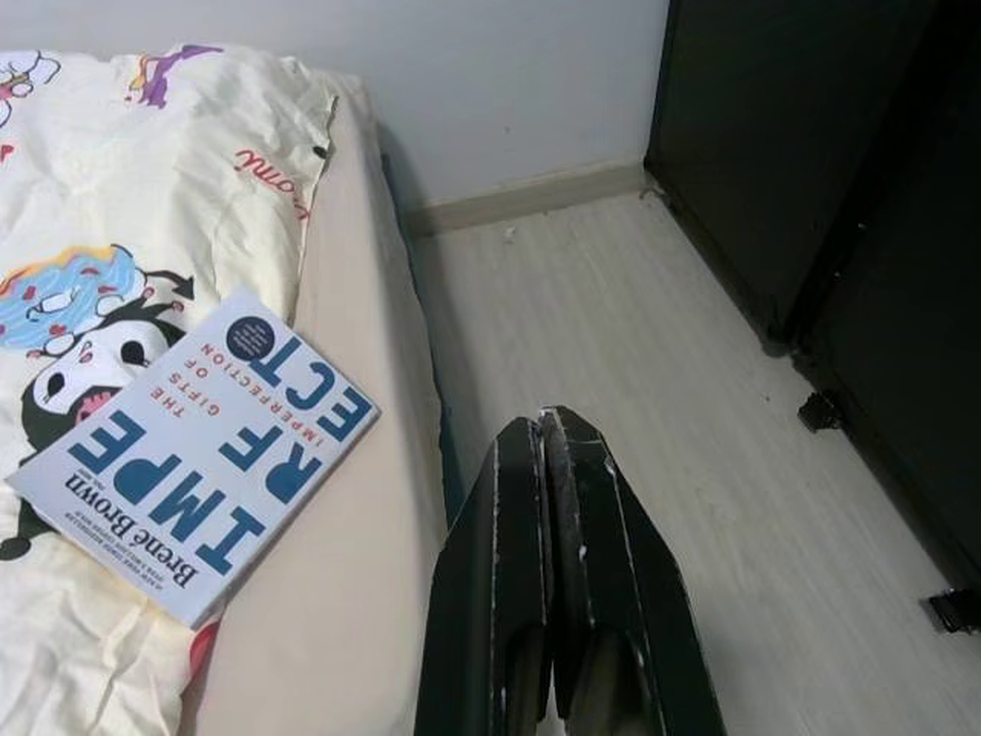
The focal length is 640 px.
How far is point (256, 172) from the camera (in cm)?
66.1
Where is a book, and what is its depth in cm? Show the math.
Pixel: (190, 453)
Edge pixels: (100, 561), (297, 334)
Size in the image = √((297 - 100)² + (561 - 334)²) = 301 px
Real size ≈ 20.2 cm
Depth = focal length · real size / size in the image = 640 · 20.2 / 301 = 43.0 cm
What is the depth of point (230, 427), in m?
0.46
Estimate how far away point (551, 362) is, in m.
1.06
